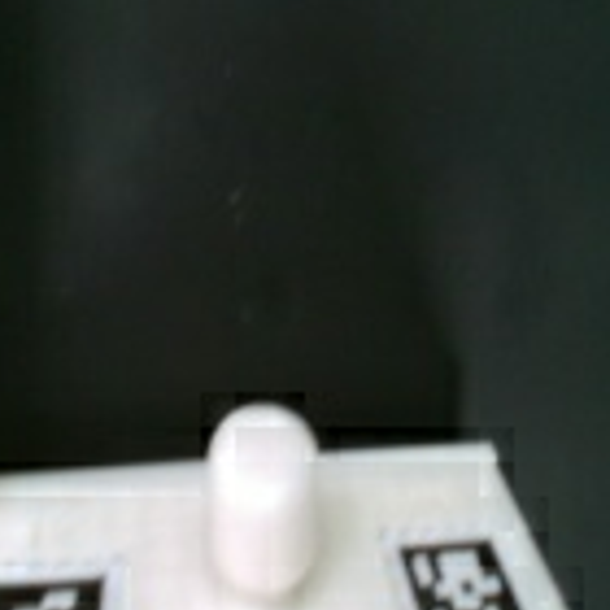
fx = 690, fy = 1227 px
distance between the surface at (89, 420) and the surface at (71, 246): 0.022 metres
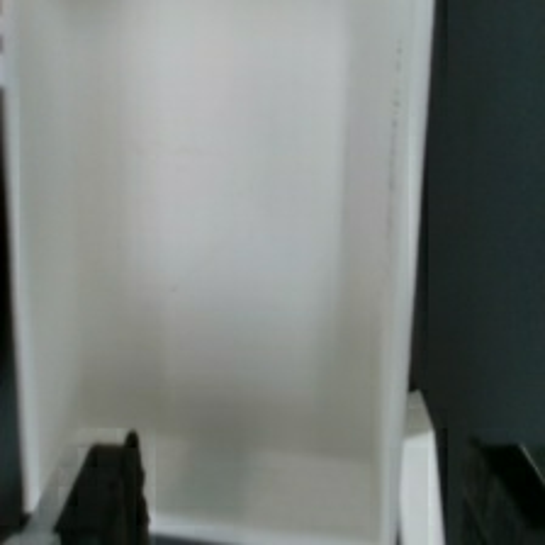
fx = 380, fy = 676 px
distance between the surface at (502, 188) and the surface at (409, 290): 0.058 metres
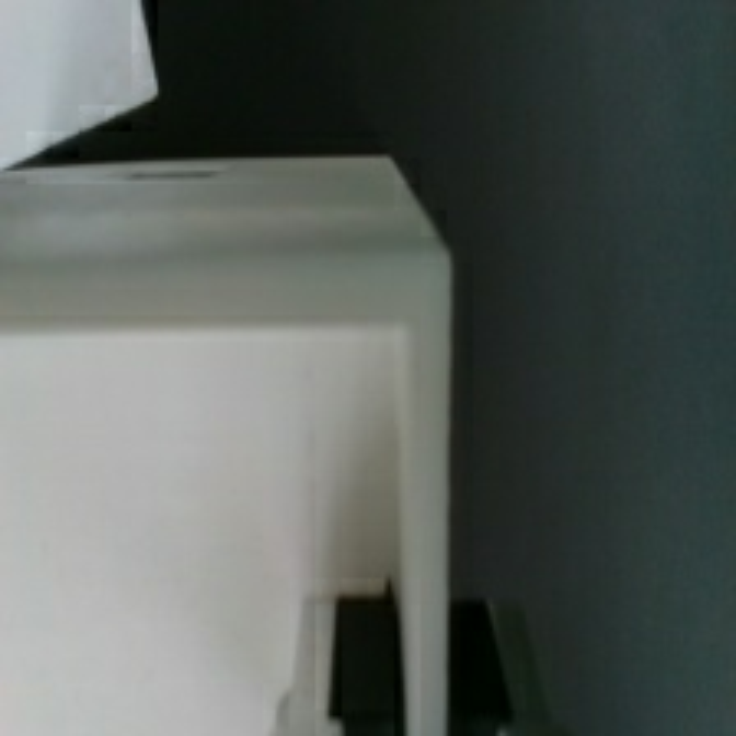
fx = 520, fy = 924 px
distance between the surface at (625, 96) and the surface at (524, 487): 0.080 metres
